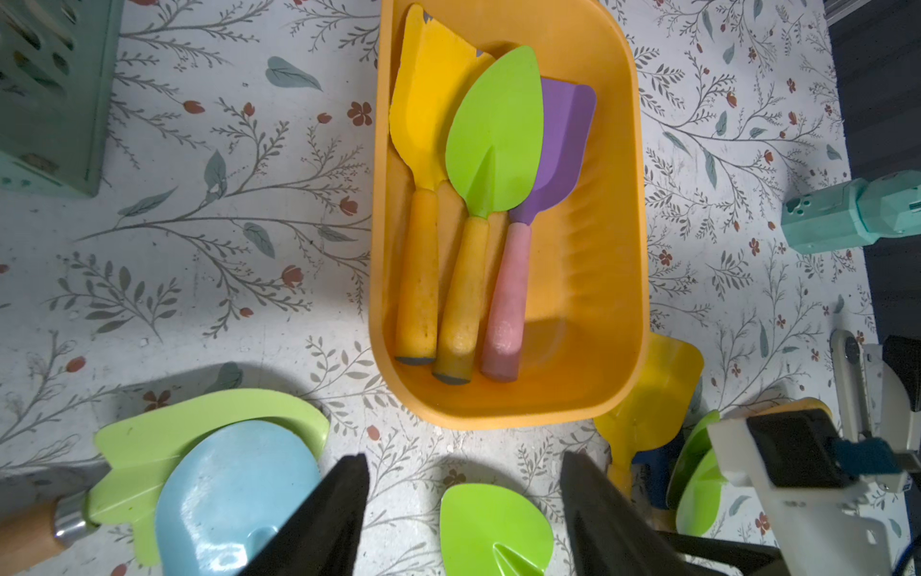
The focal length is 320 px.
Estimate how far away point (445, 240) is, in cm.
22.1
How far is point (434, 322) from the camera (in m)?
0.193
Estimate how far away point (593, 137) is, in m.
0.235
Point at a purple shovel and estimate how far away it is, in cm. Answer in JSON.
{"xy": [567, 99], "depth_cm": 23.2}
